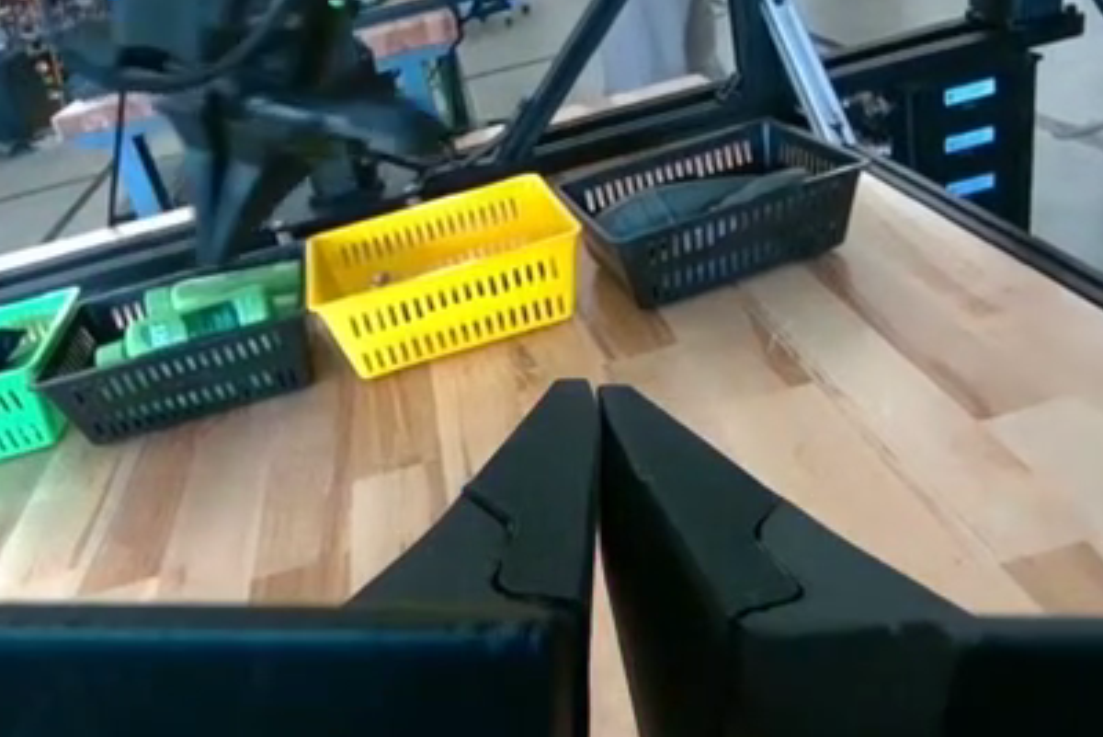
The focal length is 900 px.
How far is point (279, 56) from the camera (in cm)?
38.5
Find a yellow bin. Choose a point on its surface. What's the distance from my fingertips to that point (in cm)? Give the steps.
Where the fingertips would meet: at (593, 440), depth ≈ 11.0 cm
Yellow bin: at (439, 277), depth ≈ 48.1 cm
Ahead = object depth − fingertip depth = 48.1 − 11.0 = 37.1 cm
Right of the fingertips ≈ -4.8 cm
Down from the fingertips ≈ -2.3 cm
Total distance = √(ahead² + right² + down²) = √(37.1² + (-4.8)² + (-2.3)²) = 37.5 cm
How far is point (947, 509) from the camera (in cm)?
32.9
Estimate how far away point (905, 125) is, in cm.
76.6
